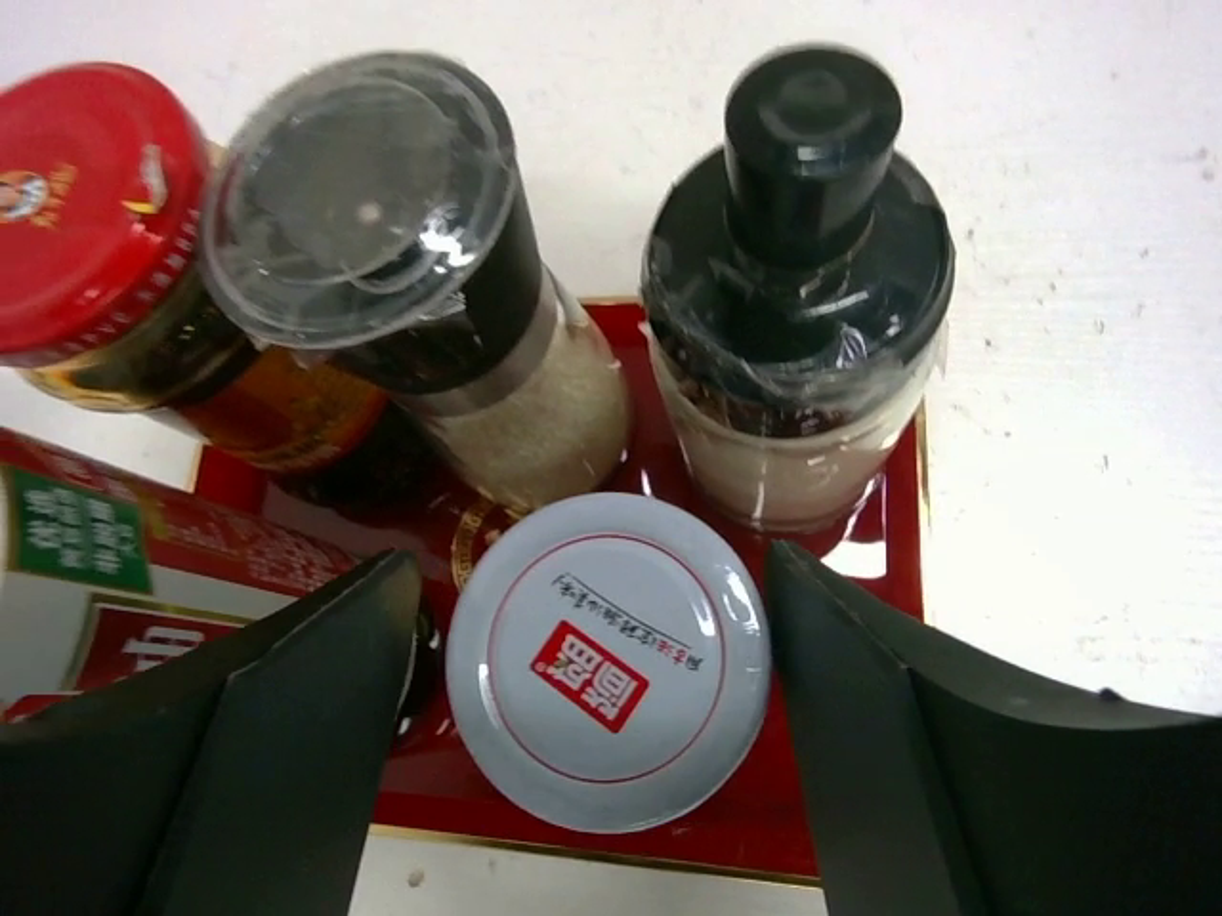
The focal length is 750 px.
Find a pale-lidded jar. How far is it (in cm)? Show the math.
Position in the image: (608, 659)
Endpoints: (608, 493), (608, 832)
Span in pixels = 832 - 493 = 339 px
Real span ≈ 6.1 cm
Depth = focal length × real span / span in pixels = 750 × 6.1 / 339 = 13.5 cm
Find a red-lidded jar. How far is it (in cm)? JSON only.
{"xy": [86, 210], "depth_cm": 13.8}
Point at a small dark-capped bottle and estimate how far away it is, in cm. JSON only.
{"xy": [802, 268], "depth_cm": 12.5}
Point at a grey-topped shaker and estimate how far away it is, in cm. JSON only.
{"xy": [363, 201], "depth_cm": 13.3}
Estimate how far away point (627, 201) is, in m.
0.280
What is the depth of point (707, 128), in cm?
28.3
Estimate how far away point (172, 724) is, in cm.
6.8
